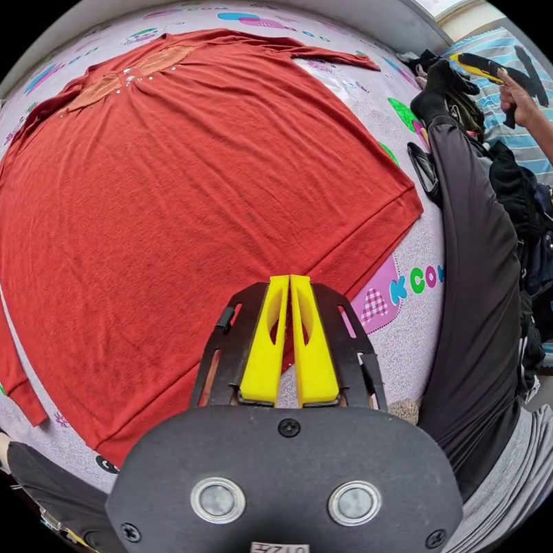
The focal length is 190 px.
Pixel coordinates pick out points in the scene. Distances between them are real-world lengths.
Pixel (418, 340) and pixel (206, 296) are 271mm apart.
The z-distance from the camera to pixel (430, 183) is 262mm.
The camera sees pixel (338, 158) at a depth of 203mm.
